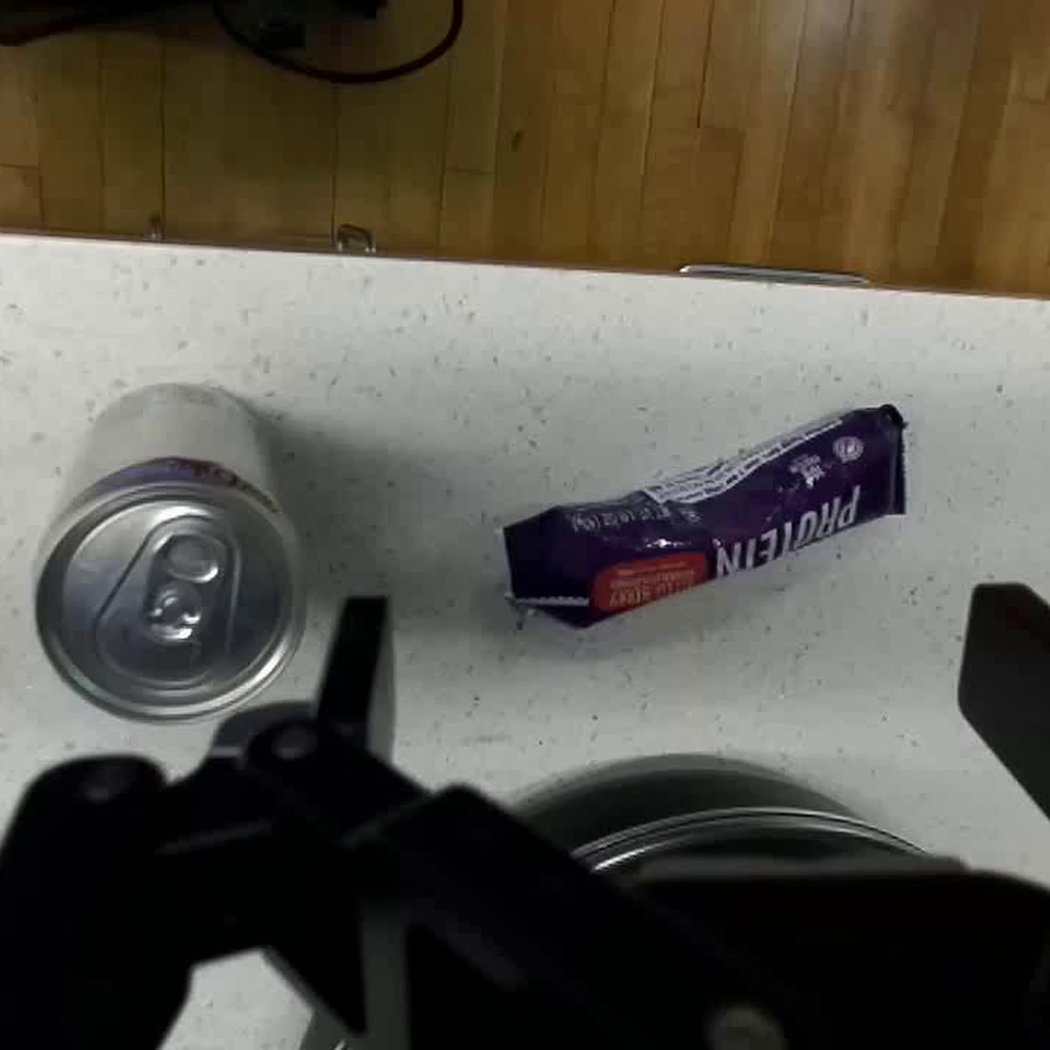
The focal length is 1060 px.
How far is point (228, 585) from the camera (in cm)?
22.3
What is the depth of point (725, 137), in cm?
130.1
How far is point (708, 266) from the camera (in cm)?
134.5
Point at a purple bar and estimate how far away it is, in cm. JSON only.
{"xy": [710, 522], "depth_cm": 34.2}
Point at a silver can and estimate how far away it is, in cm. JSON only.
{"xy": [171, 565], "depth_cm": 21.8}
